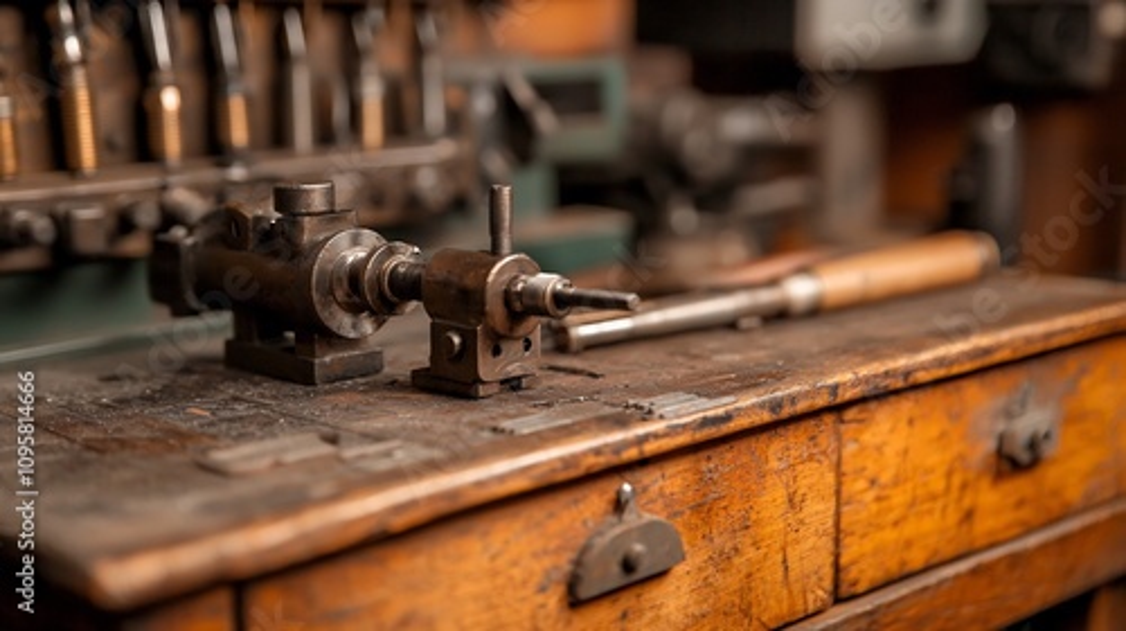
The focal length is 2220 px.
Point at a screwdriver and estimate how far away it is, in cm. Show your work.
Position in the image: (800, 289)
Opposite edges: (557, 343), (998, 253)
Apparent size = sqrt((998 - 557)**2 + (343 - 253)**2) = 450 px
Real size ~ 28.5 cm
Depth = focal length * real size / apparent size = 2220 * 28.5 / 450 = 140.6 cm
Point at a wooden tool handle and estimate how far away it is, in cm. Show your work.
Position in the image: (906, 269)
Opposite edges: (823, 287), (996, 249)
Apparent size = sqrt((996 - 823)**2 + (287 - 249)**2) = 177 px
Real size ~ 11.6 cm
Depth = focal length * real size / apparent size = 2220 * 11.6 / 177 = 145.5 cm
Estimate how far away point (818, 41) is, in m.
1.688
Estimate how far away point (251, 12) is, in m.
1.422
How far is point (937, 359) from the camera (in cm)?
126.7
